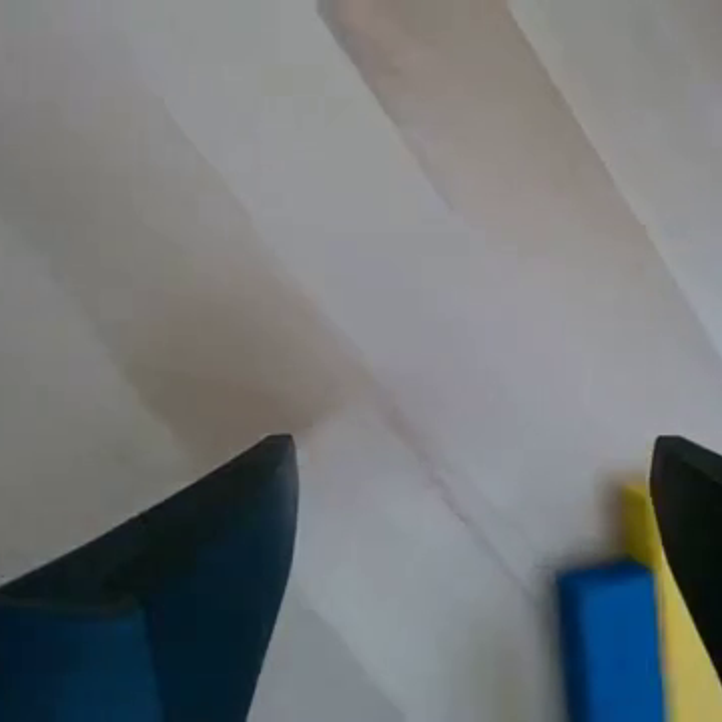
left or right from the gripper to the yellow block @ (690, 680) ... right
the blue block @ (606, 592) lateral offset from the fingertips (centimetres) ... right by 4
approach-axis distance from the gripper tips to the blue block @ (606, 592) (centimetres) ... 5
the yellow block @ (690, 680) vert. offset from the gripper axis, wrist cam (centimetres) ... down by 10
